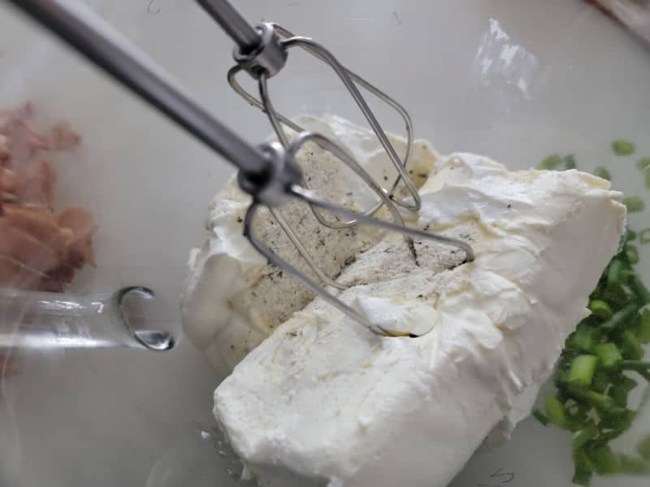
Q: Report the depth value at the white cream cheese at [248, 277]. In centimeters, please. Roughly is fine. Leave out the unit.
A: 22
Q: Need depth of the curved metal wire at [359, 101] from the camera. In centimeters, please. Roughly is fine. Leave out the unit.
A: 20
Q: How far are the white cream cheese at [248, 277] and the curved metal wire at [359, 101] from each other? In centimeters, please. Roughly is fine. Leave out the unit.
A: 6
